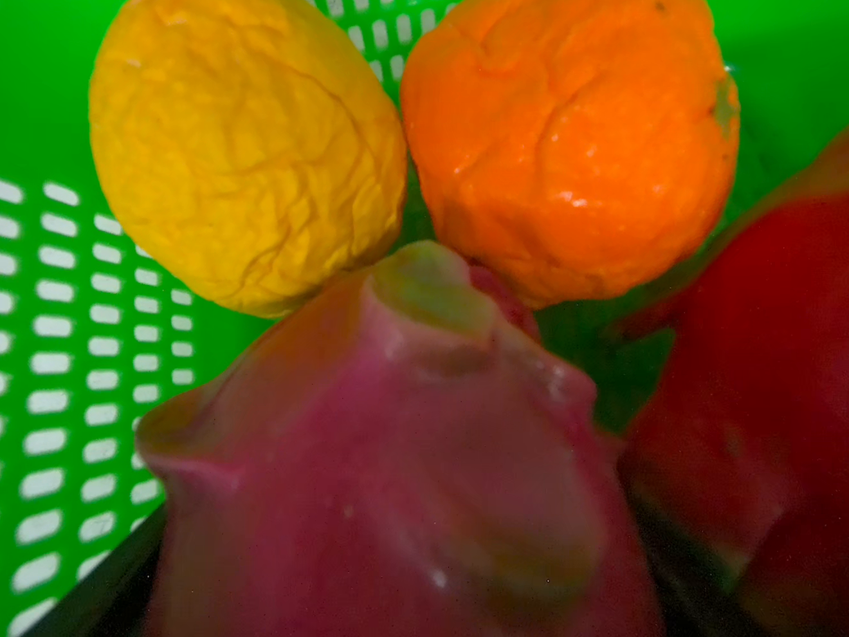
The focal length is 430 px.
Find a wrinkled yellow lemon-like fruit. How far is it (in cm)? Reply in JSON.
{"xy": [242, 143], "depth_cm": 7.9}
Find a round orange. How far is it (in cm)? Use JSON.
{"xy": [570, 122], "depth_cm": 7.5}
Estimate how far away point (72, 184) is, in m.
0.100
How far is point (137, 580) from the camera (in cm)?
6.4
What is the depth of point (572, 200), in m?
0.077
